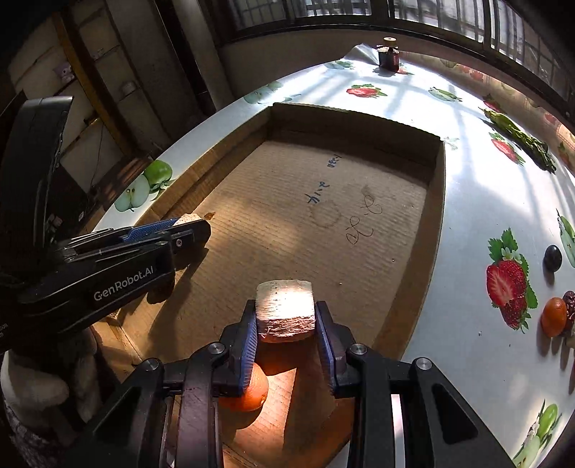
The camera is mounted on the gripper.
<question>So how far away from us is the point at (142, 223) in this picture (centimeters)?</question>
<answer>16.6 cm</answer>
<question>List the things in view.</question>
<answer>Black gripper, pale block, brown tray, camera, round orange item, fruit-print tabletop, small dark jar, green produce, small round items</answer>
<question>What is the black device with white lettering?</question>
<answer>It is an Intel RealSense camera.</answer>
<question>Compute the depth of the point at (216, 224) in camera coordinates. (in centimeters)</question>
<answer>18.6 cm</answer>
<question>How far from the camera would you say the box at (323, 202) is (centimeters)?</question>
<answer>17.4 cm</answer>
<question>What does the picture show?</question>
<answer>A black gripper holds a pale block over a shallow brown tray on a table printed with fruit, with small produce-like items off to the right.</answer>
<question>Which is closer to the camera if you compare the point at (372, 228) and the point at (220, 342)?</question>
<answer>the point at (220, 342)</answer>
